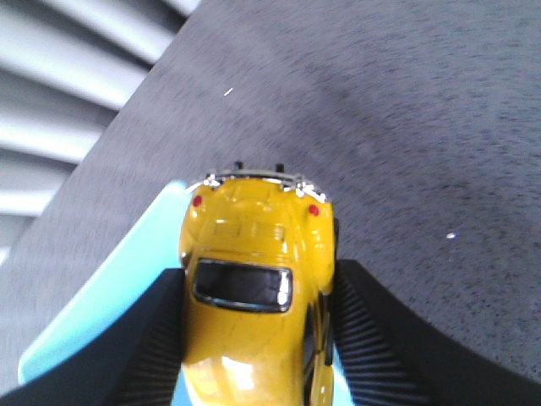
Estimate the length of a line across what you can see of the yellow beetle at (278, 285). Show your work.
True size: about 3.8 cm
Edge pixels: (185, 284), (331, 286)
Size in pixels = sqrt((331 - 185)^2 + (286 - 284)^2) = 146 px
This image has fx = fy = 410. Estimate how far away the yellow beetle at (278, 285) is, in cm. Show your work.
Distance from the camera = focal length * true size / size in pixels = 410 * 3.8 / 146 = 10.7 cm
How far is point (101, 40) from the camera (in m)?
0.43
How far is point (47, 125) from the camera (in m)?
0.46
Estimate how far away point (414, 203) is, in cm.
34.5
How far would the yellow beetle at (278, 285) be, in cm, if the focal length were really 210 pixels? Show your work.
Distance from the camera = focal length * true size / size in pixels = 210 * 3.8 / 146 = 5.5 cm
